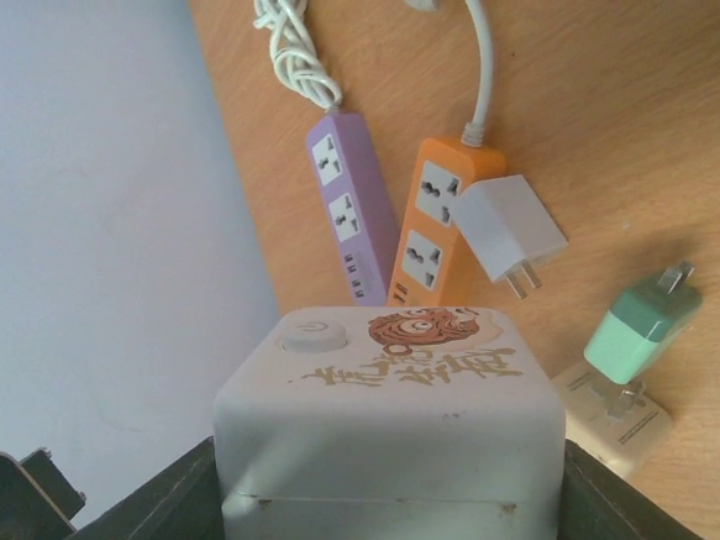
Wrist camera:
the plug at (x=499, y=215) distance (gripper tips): 19 cm
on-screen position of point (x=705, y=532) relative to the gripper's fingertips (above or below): below
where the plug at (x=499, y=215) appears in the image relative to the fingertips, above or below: above
